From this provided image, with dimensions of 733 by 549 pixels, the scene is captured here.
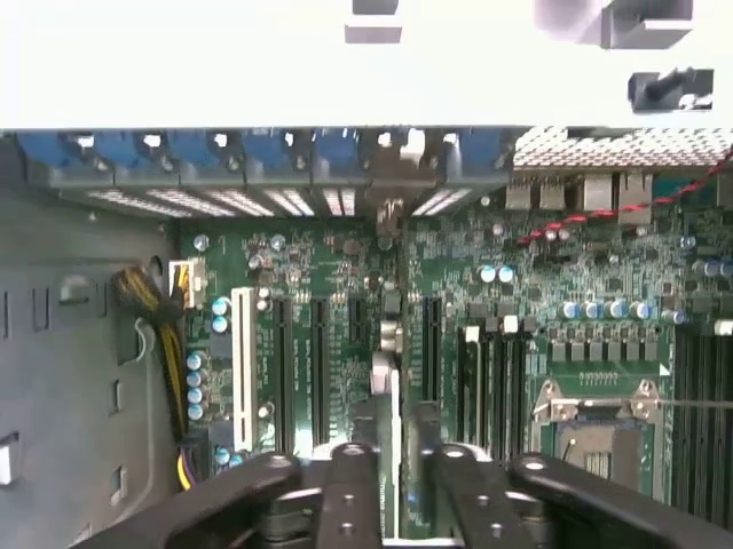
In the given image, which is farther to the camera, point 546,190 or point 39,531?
point 546,190

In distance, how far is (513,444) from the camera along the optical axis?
0.250 meters

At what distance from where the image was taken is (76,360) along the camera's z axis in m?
0.164

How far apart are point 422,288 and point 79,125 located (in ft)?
0.600

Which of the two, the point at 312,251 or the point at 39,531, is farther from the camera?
the point at 312,251

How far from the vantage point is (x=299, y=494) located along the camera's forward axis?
3.75 inches

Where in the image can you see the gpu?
(389, 343)

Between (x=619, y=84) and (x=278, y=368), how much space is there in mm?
202

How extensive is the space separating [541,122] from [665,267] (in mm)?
203

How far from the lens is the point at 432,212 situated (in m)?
0.223

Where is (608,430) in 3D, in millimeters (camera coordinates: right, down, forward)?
(137, 85, 252)

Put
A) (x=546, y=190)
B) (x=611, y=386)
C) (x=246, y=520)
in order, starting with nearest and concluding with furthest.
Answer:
(x=246, y=520) → (x=546, y=190) → (x=611, y=386)

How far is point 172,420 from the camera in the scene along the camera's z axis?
0.243 metres

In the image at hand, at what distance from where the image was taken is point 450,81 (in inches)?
3.81

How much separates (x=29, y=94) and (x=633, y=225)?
26.5cm

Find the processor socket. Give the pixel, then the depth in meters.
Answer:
[596, 419], 0.251 meters

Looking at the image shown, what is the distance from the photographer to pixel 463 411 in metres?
0.249

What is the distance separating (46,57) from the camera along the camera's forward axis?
0.306ft

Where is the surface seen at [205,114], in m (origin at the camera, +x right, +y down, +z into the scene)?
(-0.034, -0.035, 0.095)
